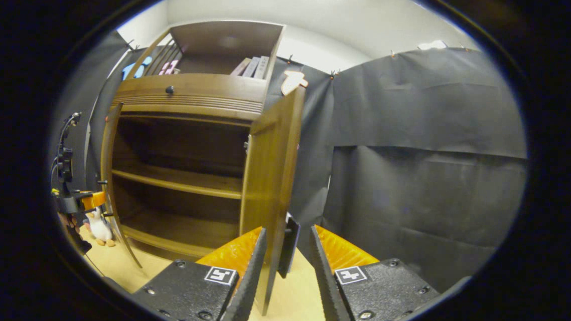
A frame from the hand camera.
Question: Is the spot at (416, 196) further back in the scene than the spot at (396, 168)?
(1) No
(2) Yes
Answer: (1) No

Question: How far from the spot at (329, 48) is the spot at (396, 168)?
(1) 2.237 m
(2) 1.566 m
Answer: (2) 1.566 m

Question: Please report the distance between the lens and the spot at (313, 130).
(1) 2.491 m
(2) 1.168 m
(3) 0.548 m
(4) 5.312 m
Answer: (2) 1.168 m

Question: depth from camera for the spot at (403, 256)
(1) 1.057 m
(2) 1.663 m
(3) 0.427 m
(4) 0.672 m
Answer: (3) 0.427 m

